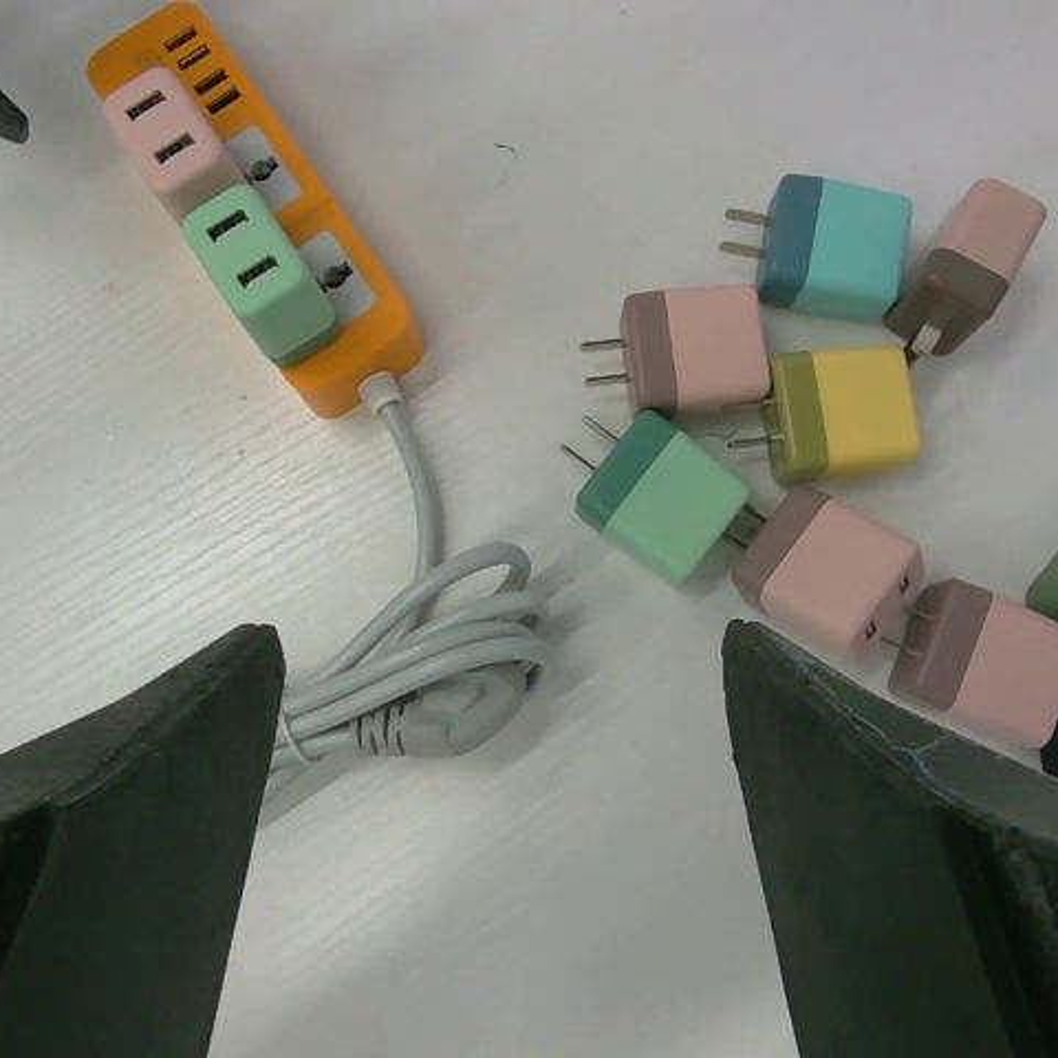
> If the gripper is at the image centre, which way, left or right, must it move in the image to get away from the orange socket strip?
right
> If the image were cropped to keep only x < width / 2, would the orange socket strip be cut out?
no
